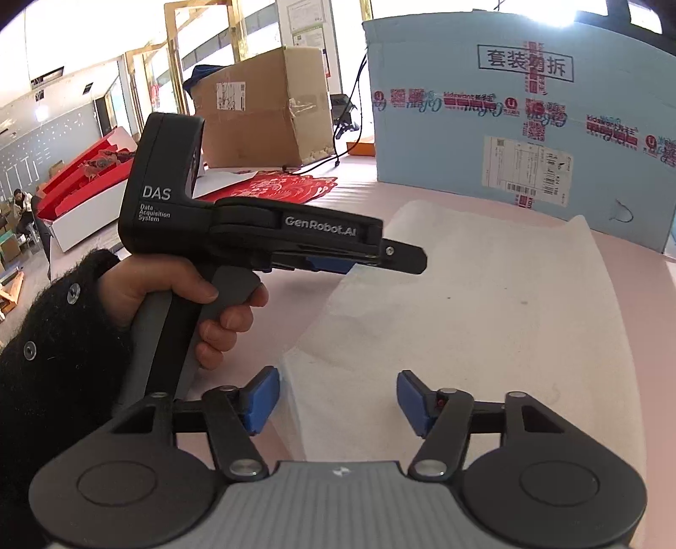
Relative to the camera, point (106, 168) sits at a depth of 55.6 cm.
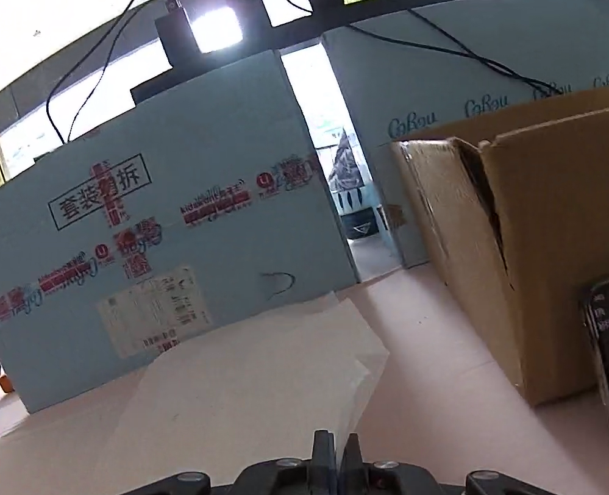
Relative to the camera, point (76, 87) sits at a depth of 306.0 cm.
